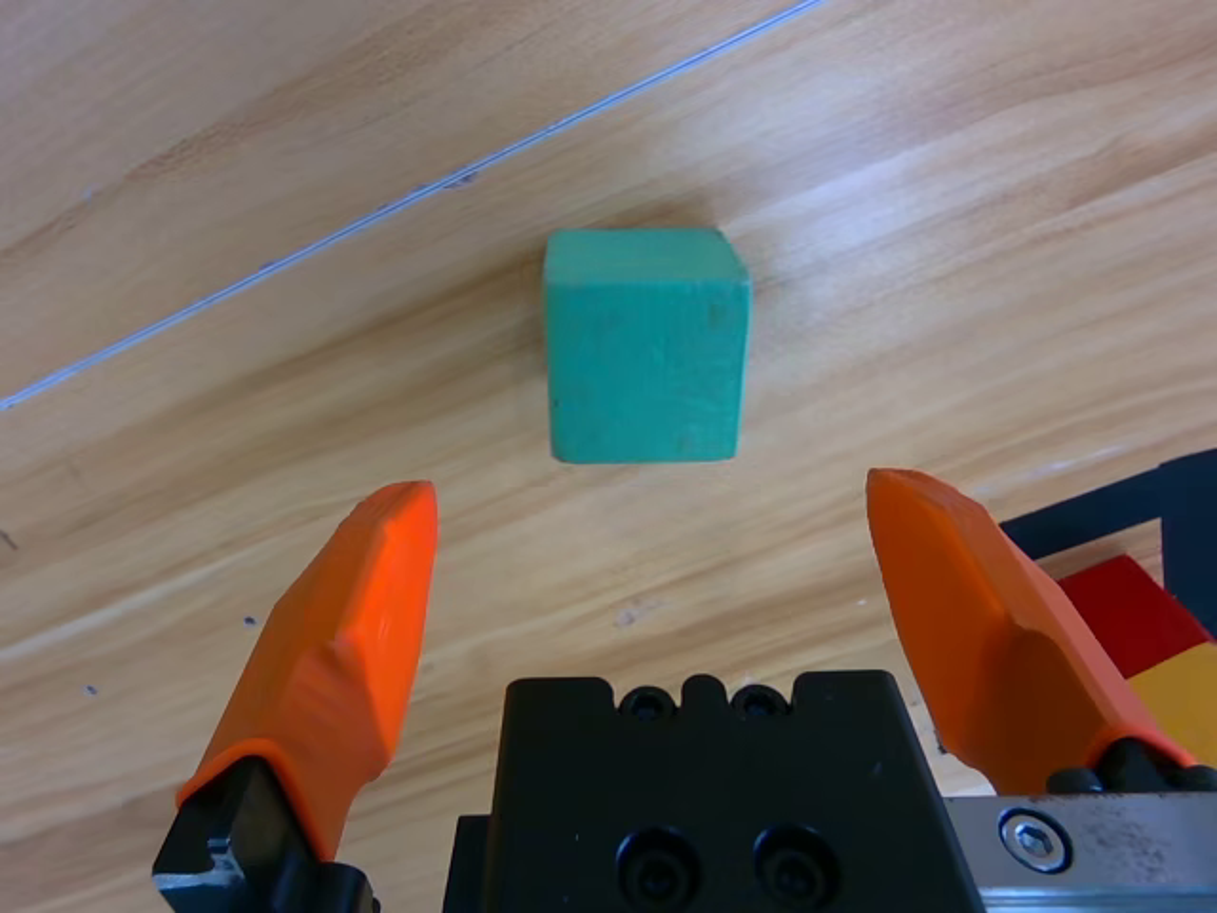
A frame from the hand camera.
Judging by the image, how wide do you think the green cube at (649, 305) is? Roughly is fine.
About 0.04 m, judging by the image.
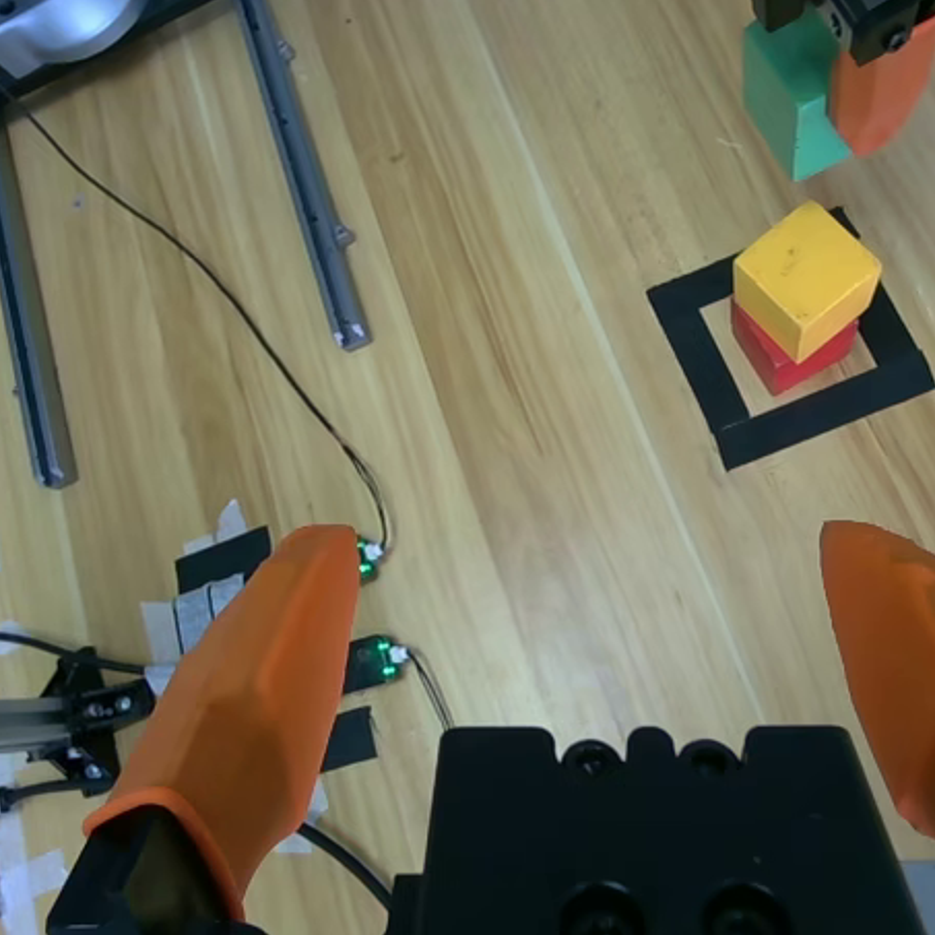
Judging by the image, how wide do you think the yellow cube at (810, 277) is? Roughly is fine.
About 0.05 m, judging by the image.
